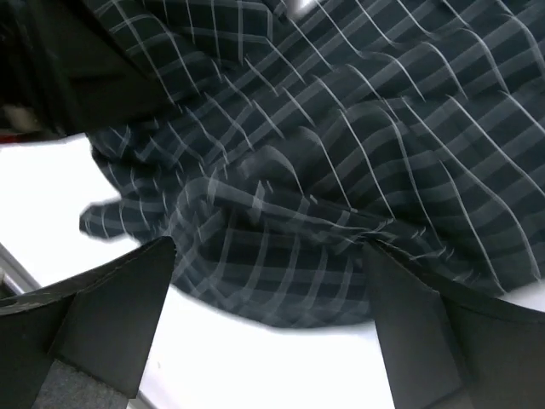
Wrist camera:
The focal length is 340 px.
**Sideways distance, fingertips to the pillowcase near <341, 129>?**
1.2 inches right

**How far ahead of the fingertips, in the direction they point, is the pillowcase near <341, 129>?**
around 1.4 inches

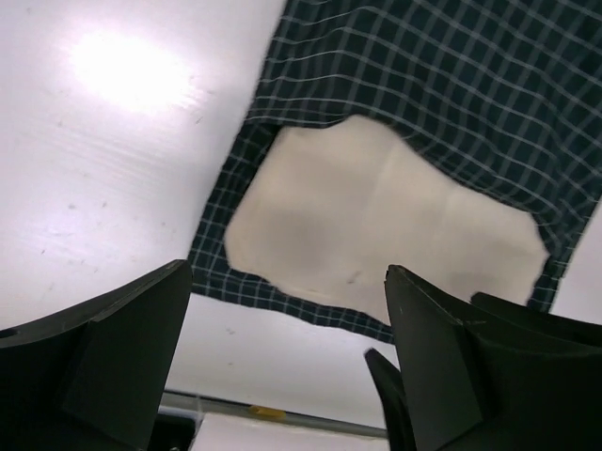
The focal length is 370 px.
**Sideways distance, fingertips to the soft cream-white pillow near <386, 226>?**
2.9 inches right

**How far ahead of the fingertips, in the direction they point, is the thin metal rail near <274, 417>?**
around 0.7 inches

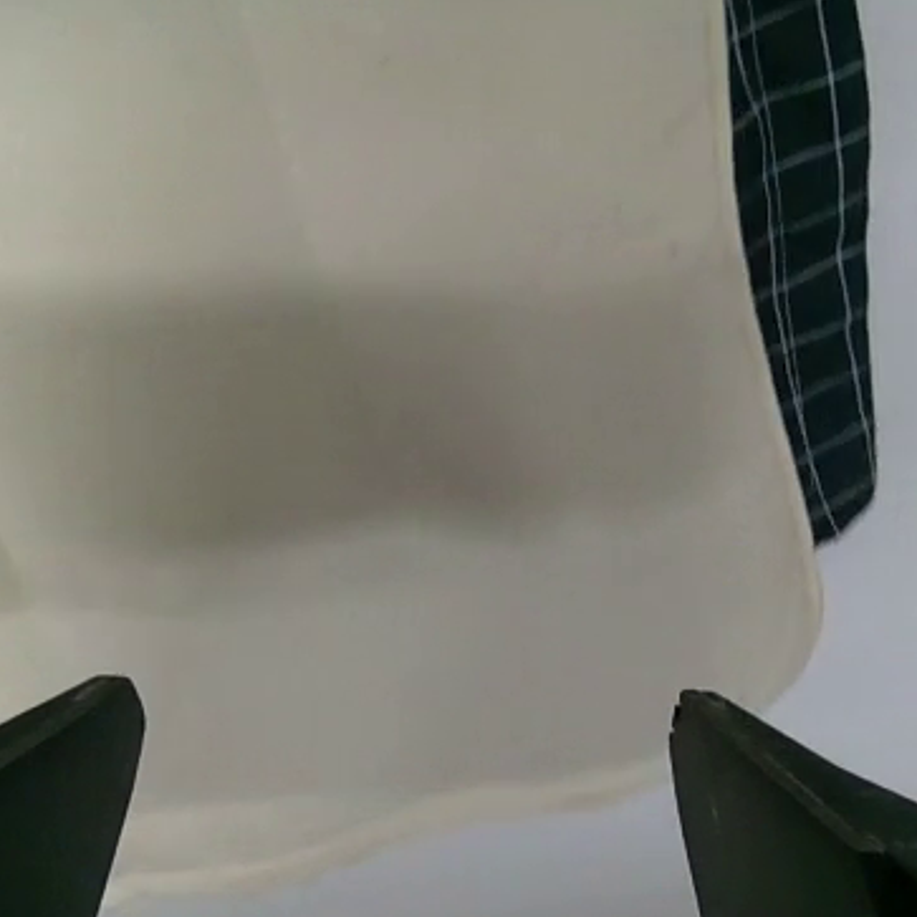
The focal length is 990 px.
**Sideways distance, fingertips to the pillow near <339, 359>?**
0.7 inches left

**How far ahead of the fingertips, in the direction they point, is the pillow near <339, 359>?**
around 4.4 inches

